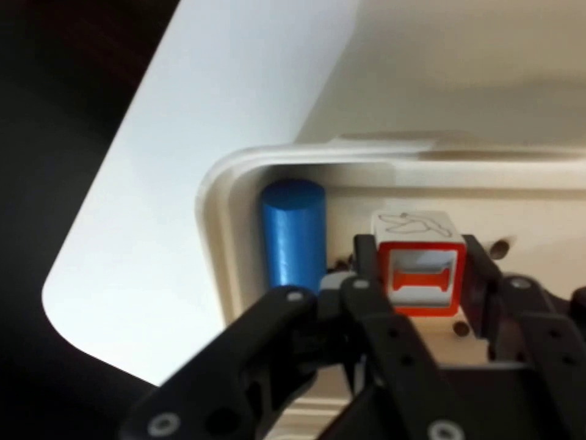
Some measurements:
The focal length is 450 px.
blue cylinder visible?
yes
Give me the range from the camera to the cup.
not in this picture
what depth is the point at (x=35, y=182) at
549 mm
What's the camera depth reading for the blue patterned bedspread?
blue patterned bedspread not visible
